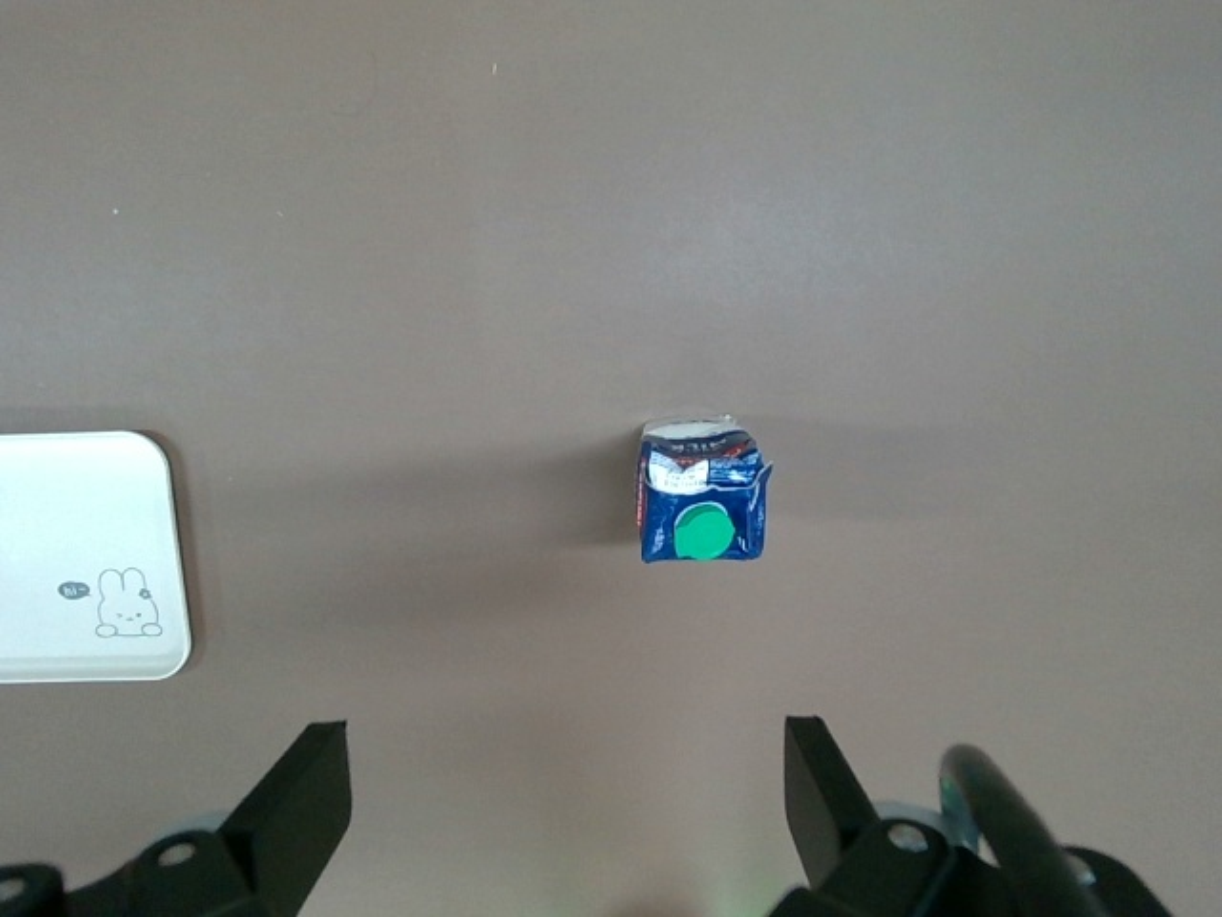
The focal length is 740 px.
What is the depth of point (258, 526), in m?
0.627
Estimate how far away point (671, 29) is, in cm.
55.3
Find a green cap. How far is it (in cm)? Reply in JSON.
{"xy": [701, 526], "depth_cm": 40.9}
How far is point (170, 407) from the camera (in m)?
0.613
